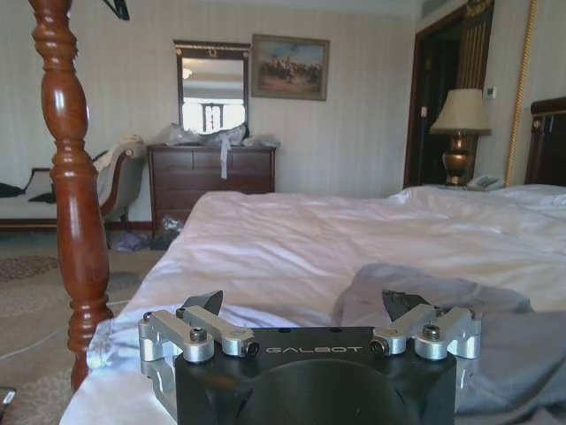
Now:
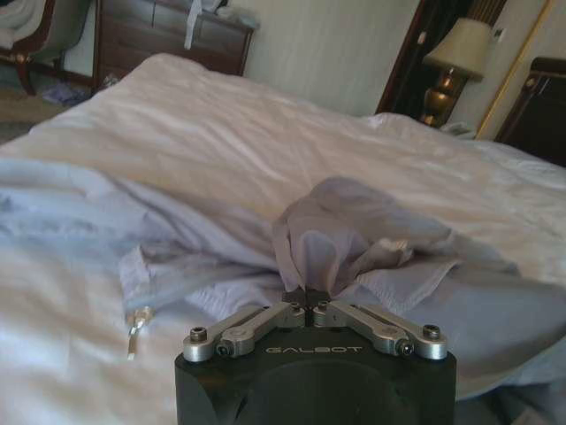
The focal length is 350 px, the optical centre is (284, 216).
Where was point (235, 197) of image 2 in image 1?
[296, 299]
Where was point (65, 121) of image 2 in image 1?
[162, 270]
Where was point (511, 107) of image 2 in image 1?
[529, 149]
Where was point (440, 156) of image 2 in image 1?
[469, 215]
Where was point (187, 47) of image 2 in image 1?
[224, 177]
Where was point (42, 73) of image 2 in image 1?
[112, 229]
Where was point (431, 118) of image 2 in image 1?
[455, 178]
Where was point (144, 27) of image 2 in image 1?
[187, 172]
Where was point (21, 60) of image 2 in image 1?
[101, 224]
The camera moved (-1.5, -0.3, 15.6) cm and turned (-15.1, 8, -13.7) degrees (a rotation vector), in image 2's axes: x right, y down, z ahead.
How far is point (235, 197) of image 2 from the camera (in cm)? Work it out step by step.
In image 1: (296, 299)
Lens distortion: small
Without the rotation = (296, 299) rotated by (15.1, -8, 13.7) degrees = (239, 201)
Shift in x = 239 - 235 = 4 px, too small to triangulate
Estimated depth: about 48.1 cm
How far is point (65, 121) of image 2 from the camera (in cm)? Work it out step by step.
In image 1: (162, 270)
Lens distortion: small
Without the rotation = (162, 270) rotated by (15.1, -8, 13.7) degrees = (105, 140)
Shift in x = 105 - 65 = 40 px
Pixels from centre = 105 - 284 = -179 px
Depth = (focal length * move right - pixels from centre * move ahead) / shift = (350 * (-1.5) - (-179) * 15.6) / 40 = (-525 - (-2792.4)) / 40 = 2267.4 / 40 = 56.7 cm
